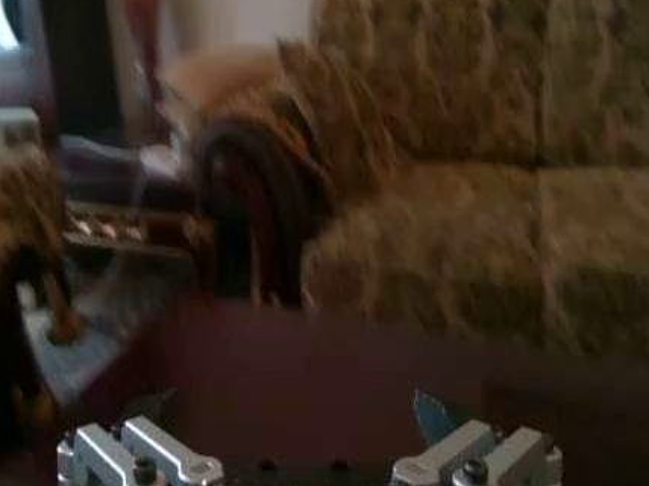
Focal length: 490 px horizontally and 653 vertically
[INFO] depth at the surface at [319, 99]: 1.287 meters
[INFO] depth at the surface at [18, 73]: 2.054 meters
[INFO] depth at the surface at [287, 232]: 1.246 meters
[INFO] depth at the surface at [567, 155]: 1.496 meters
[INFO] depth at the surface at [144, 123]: 2.019 meters
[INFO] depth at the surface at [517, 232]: 1.157 meters
